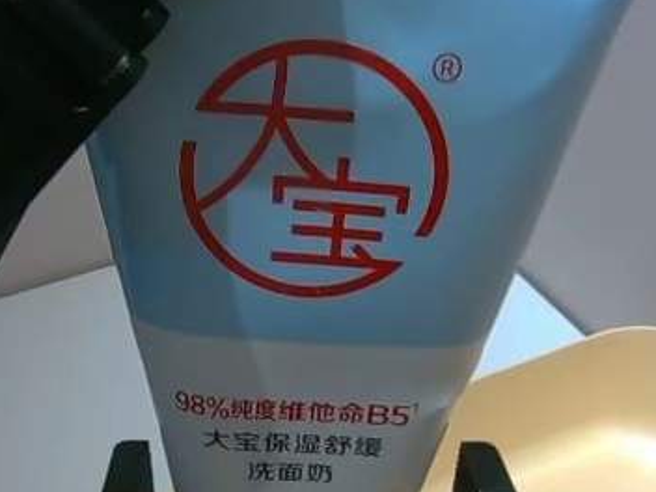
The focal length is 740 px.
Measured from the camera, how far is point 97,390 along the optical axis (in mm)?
556

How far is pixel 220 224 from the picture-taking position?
102 mm

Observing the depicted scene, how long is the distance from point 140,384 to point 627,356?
344mm

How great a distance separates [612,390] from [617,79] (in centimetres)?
18.0

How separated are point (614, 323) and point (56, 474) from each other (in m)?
0.400

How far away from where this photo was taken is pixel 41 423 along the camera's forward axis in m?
0.537

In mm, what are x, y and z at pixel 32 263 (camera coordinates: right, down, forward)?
(-288, 17, 692)

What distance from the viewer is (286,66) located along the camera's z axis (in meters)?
0.090

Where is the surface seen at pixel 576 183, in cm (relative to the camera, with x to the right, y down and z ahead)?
(16.4, -4.0, 51.1)

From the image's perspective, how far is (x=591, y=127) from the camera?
1.572 ft

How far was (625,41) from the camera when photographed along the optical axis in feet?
1.413

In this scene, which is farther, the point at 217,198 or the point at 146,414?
the point at 146,414

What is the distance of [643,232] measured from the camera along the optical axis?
45.8cm

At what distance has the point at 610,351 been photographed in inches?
16.85

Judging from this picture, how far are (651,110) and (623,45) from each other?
1.58 inches
